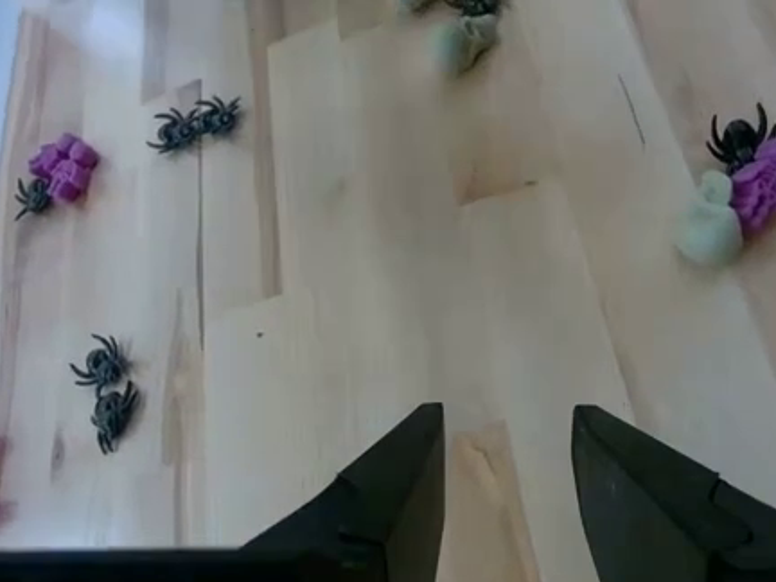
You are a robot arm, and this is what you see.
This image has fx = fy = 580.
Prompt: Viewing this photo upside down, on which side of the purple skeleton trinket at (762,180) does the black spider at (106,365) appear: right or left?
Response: right

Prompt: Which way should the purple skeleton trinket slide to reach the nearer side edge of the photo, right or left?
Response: right

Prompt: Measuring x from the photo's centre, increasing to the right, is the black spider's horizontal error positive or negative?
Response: negative

